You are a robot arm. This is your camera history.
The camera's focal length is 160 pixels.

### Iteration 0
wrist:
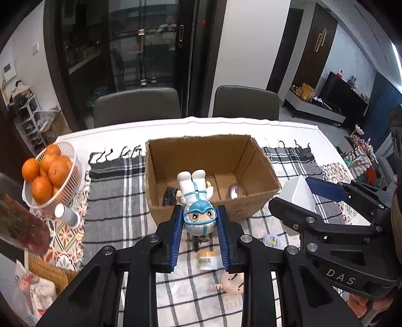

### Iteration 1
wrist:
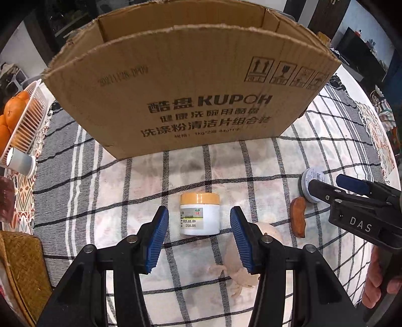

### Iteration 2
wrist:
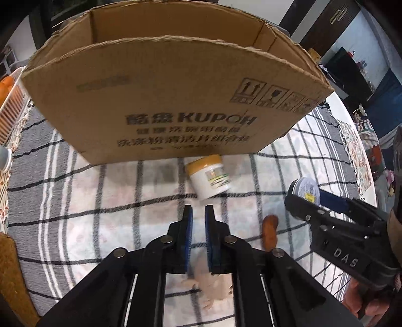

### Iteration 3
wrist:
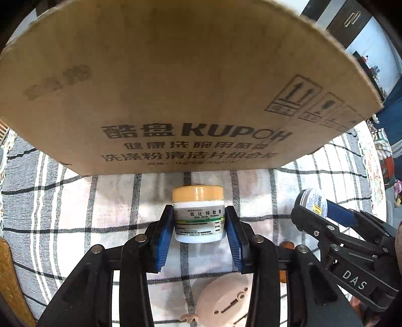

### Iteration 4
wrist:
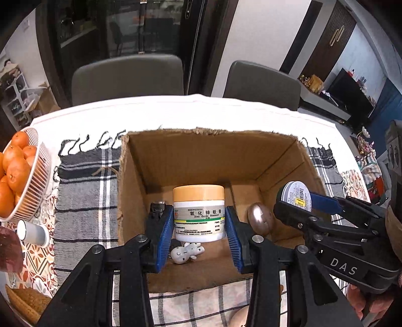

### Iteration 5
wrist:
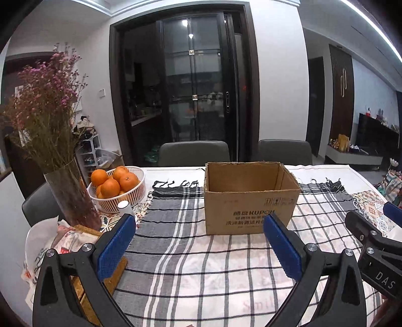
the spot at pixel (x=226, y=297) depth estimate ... 24 cm.
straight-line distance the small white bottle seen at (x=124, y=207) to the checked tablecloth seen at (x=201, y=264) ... 27 cm.
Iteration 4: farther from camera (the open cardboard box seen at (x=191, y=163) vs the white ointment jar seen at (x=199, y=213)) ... The open cardboard box.
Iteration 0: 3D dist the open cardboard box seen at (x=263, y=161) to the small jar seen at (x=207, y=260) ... 23 cm.
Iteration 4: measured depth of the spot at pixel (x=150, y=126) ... 35 cm.
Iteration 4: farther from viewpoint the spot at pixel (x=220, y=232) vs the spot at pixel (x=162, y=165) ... The spot at pixel (x=162, y=165).
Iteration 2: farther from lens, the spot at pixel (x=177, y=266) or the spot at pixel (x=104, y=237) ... The spot at pixel (x=104, y=237).
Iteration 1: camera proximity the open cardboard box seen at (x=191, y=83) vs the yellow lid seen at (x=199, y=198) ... The open cardboard box.
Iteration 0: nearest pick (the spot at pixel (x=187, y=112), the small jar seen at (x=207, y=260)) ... The small jar seen at (x=207, y=260).
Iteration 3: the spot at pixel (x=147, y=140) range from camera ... 8 cm.
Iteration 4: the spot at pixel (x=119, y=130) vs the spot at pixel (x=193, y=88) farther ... The spot at pixel (x=193, y=88).
